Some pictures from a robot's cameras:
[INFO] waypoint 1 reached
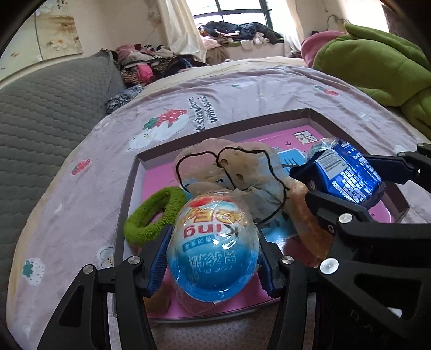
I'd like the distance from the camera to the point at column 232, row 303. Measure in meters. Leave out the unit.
0.107

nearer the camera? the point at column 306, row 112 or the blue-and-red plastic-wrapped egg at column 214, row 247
blue-and-red plastic-wrapped egg at column 214, row 247

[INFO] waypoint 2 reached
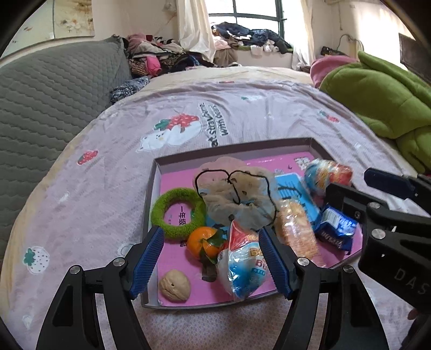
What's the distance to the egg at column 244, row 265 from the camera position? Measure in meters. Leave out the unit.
0.123

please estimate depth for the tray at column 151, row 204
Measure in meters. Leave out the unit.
0.217

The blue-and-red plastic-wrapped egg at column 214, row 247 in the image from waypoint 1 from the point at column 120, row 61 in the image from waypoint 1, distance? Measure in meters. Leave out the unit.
1.922

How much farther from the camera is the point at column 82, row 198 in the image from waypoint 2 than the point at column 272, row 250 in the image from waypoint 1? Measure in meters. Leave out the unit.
0.171

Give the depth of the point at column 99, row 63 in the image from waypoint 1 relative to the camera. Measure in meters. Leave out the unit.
0.834

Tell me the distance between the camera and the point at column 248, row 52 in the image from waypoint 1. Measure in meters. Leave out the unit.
1.906

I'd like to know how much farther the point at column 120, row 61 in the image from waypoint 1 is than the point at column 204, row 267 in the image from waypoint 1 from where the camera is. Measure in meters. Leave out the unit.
1.083

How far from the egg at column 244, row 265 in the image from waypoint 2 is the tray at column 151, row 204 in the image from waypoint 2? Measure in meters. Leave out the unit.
0.150

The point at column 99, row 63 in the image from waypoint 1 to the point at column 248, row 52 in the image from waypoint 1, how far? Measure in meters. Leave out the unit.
2.088

